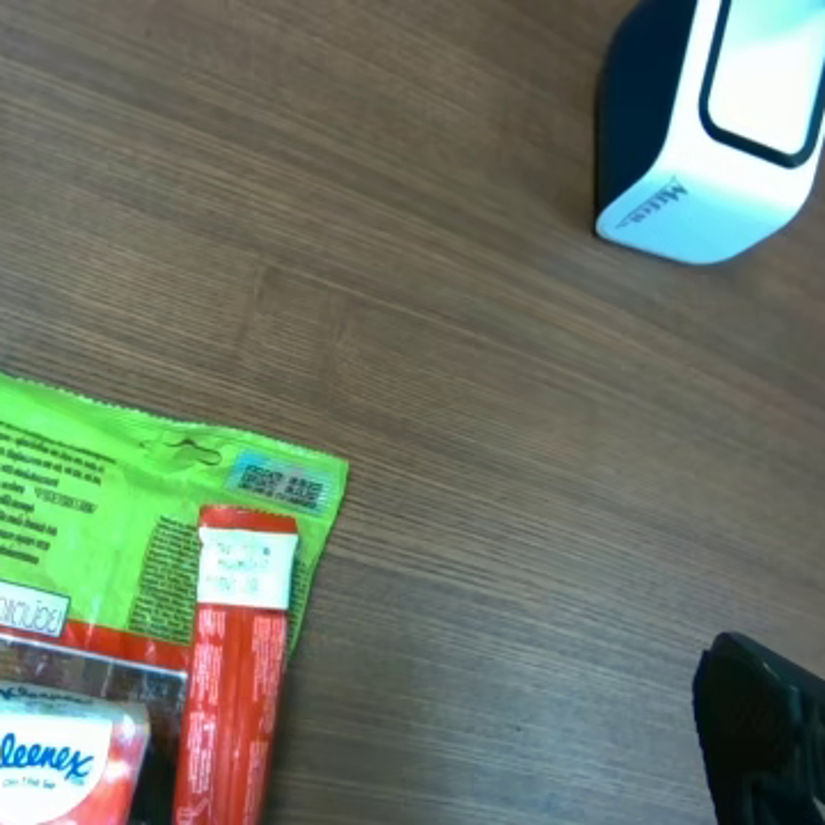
**Question:** right or left: the green packet at (122, 496) position relative to gripper in the photo?
**Answer:** Left.

**Question:** Straight-line check: does the scanner at (732, 127) lie more than 500 mm from the fingertips? (Y/N)
**Answer:** N.

**Question:** To drag the scanner at (732, 127) across to the green packet at (122, 496), does it go up or down in the image?
**Answer:** Down.

